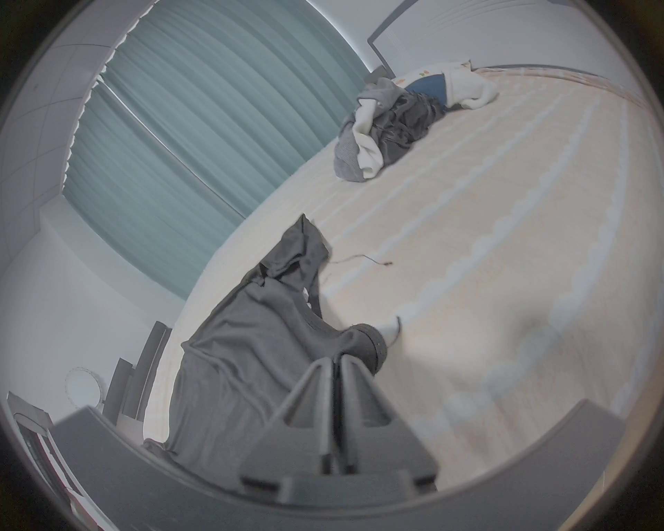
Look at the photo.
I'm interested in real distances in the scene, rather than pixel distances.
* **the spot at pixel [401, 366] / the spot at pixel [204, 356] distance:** 37.2 cm.
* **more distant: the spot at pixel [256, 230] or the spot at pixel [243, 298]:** The spot at pixel [256, 230].
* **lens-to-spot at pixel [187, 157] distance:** 115.4 cm.
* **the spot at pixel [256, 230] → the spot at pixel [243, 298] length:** 44.0 cm.
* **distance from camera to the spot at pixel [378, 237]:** 20.7 cm.
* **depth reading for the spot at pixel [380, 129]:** 27.5 cm.
